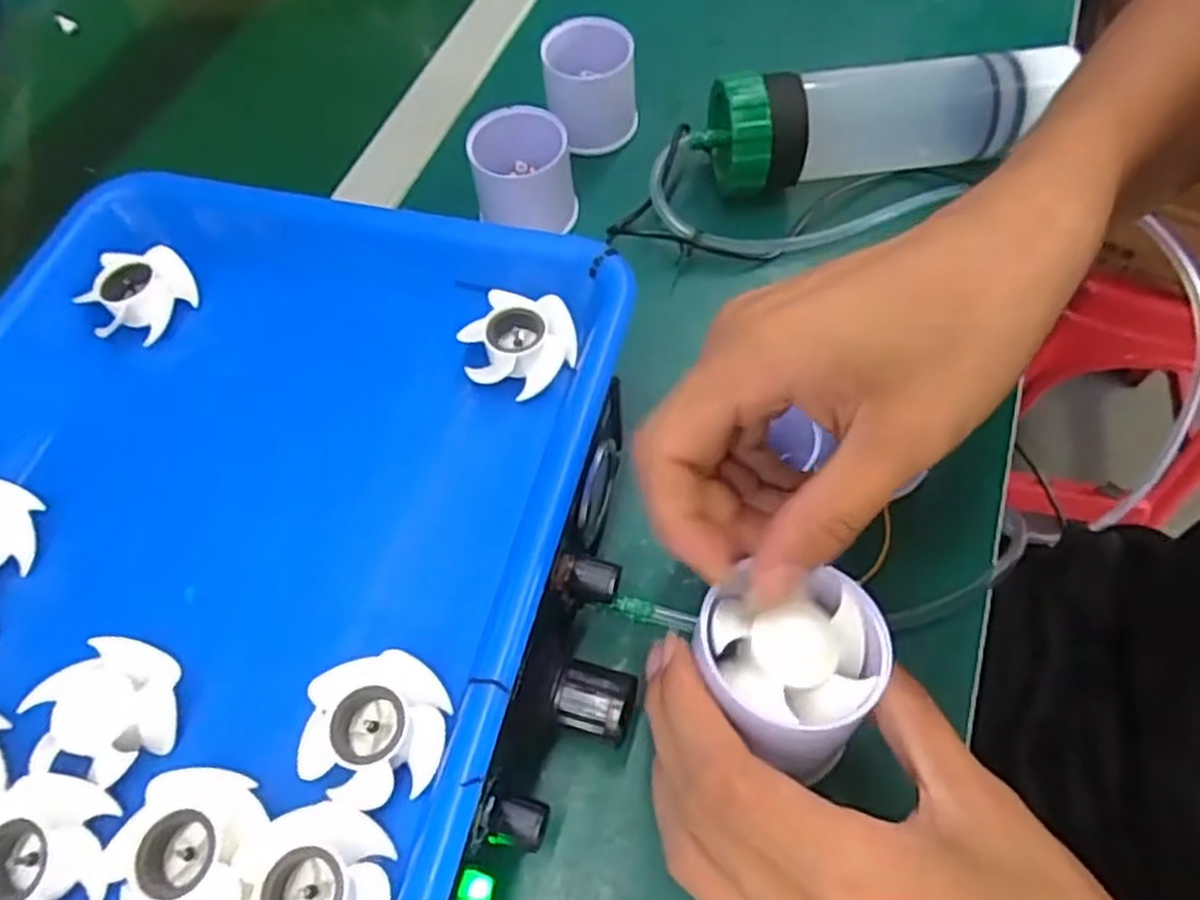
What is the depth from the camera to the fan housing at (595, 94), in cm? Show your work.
Edge pixels: (588, 15), (588, 155)
Actual span across the view ≈ 8.1 cm
Span in pixels = 155 - 15 = 140 px
Focal length ≈ 760 px
Distance = focal length * actual span / span in pixels = 760 * 8.1 / 140 = 44.0 cm
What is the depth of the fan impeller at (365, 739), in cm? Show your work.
Edge pixels: (373, 655), (372, 811)
Actual span across the view ≈ 4.8 cm
Span in pixels = sqrt((373 - 372)^2 + (811 - 655)^2) = 156 px
Distance = focal length * actual span / span in pixels = 760 * 4.8 / 156 = 23.4 cm
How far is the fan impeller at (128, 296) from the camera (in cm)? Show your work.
Edge pixels: (72, 300), (200, 300)
Actual span across the view ≈ 5.4 cm
Span in pixels = 200 - 72 = 128 px
Distance = focal length * actual span / span in pixels = 760 * 5.4 / 128 = 32.1 cm
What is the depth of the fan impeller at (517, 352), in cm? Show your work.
Edge pixels: (456, 337), (577, 337)
Actual span across the view ≈ 4.8 cm
Span in pixels = 577 - 456 = 121 px
Distance = focal length * actual span / span in pixels = 760 * 4.8 / 121 = 30.1 cm
